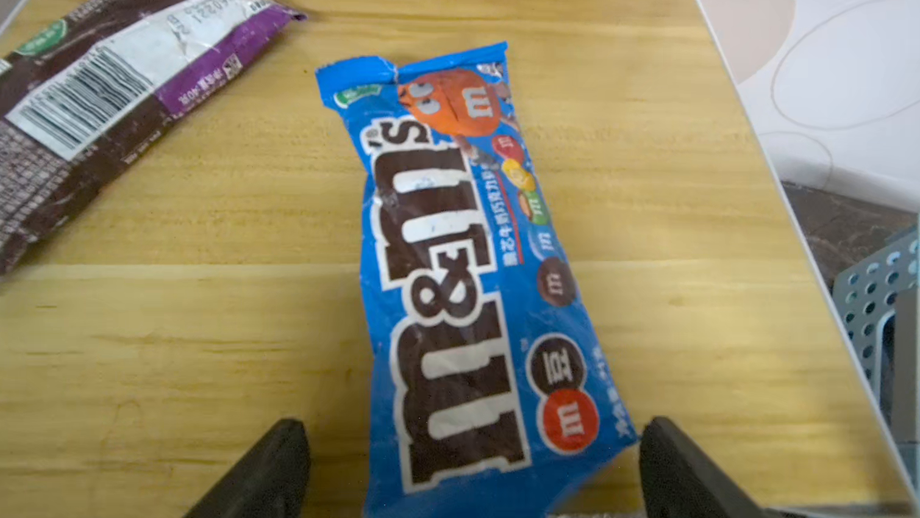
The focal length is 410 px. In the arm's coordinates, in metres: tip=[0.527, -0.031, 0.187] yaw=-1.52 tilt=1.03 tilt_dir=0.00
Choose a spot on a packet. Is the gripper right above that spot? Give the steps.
Packet: pixel (445, 183)
Spot straight below the gripper: (467, 446)
Error right in the image ~ -0.006 m
Error up in the image ~ 0.055 m
Image right, in the arm's axes = (cos(yaw), sin(yaw)) = (cos(-1.52), sin(-1.52)) = (0.051, -0.999)
Image up, in the arm's axes = (-sin(yaw), cos(yaw)) = (0.999, 0.051)
Move = error right * image right + error up * image up = -0.006 * (0.051, -0.999) + 0.055 * (0.999, 0.051) = (0.055, 0.009) m
Target = tip + move = (0.527, -0.031) + (0.055, 0.009) = (0.582, -0.022) m
Length of the move = sqrt(0.055**2 + 0.009**2) = 0.056 m
Lined up (within 0.02 m)? 0.056 >= 0.02, so no
